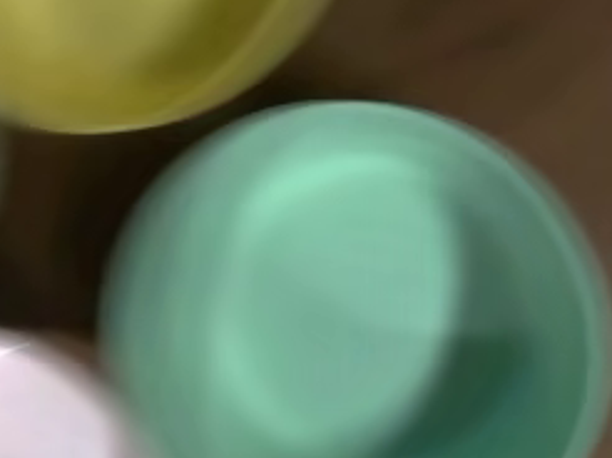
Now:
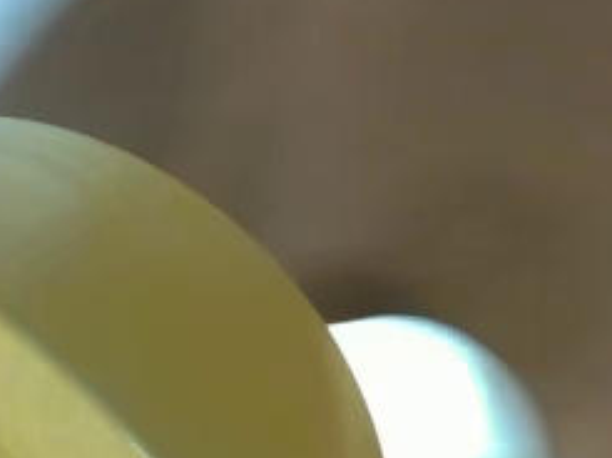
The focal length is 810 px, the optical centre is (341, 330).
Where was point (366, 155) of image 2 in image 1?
out of view
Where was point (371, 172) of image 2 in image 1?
out of view
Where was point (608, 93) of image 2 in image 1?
out of view
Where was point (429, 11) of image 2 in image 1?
out of view
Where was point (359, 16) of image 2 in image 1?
out of view
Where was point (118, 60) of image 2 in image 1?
out of view
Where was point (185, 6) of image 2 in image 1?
out of view
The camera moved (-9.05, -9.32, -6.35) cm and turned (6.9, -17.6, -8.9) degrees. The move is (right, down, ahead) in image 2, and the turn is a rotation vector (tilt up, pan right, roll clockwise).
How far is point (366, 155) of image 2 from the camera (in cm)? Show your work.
Same point in image 1: out of view, so can't triangulate
Depth by eye ≈ 35.1 cm
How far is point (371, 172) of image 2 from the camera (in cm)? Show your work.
Same point in image 1: out of view, so can't triangulate
Depth by eye ≈ 35.0 cm
